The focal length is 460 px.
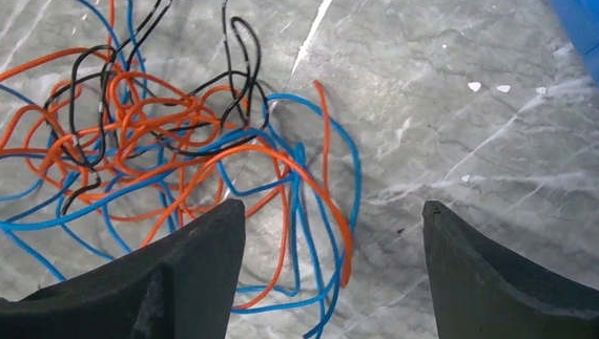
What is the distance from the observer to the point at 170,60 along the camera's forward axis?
21.4cm

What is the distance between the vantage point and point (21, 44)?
0.245 m

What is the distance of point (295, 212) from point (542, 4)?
0.416 feet

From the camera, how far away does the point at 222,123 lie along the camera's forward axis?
0.205 meters

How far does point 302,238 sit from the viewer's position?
0.647ft

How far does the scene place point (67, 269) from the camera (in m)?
0.243

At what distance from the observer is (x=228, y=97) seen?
20.5cm

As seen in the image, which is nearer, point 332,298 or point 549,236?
point 549,236

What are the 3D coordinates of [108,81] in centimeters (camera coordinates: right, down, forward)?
(-8.9, -4.2, 22.3)

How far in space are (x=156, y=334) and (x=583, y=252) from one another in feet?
0.487

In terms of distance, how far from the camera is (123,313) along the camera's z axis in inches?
2.98

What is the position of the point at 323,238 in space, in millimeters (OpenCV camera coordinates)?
(10, 29, 194)

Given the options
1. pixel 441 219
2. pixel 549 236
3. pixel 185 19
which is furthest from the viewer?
pixel 185 19

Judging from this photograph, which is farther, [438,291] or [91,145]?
[91,145]

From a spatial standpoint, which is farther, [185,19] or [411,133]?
[185,19]

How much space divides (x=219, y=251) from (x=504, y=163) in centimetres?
11.0

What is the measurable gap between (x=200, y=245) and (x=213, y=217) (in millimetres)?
18

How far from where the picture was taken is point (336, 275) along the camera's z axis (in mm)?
192

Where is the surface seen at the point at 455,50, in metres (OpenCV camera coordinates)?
(0.060, -0.046, 0.170)

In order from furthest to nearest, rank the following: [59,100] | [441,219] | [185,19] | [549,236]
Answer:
[59,100], [185,19], [549,236], [441,219]

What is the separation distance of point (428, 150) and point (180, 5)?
0.129 meters

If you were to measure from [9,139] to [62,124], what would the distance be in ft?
0.115

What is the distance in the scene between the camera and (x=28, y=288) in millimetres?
253
